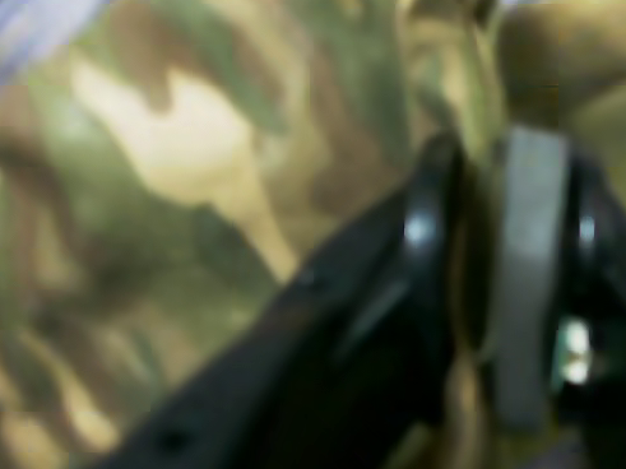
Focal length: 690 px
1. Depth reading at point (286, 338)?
8.0 cm
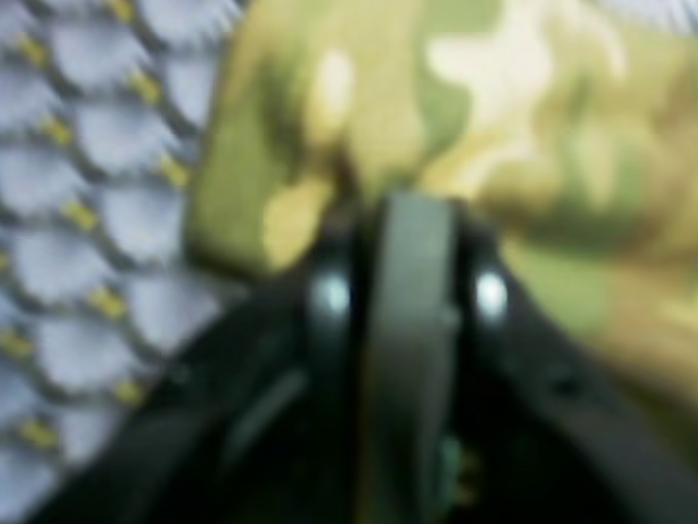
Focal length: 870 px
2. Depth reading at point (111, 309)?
23.4 cm
